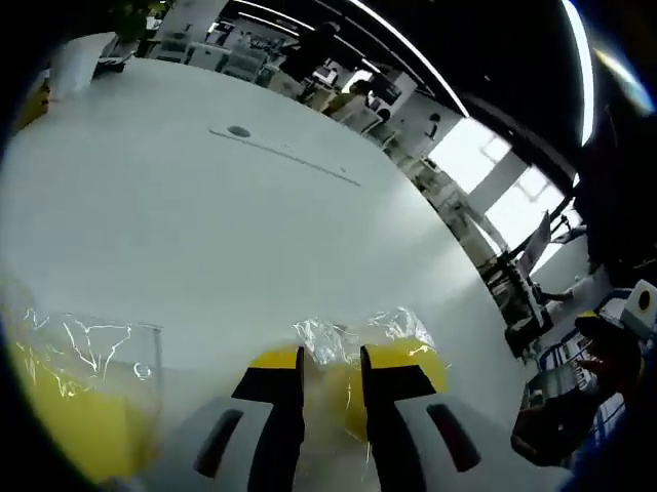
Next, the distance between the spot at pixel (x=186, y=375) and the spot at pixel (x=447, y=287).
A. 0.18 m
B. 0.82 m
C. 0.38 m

C

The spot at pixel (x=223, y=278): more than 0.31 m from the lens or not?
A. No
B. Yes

A

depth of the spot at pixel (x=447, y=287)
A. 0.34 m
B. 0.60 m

A

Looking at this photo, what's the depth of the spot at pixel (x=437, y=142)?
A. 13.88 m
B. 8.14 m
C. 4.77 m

C

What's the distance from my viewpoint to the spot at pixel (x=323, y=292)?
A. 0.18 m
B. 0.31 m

A

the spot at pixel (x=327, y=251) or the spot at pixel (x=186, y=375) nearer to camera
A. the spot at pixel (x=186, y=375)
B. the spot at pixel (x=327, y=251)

A

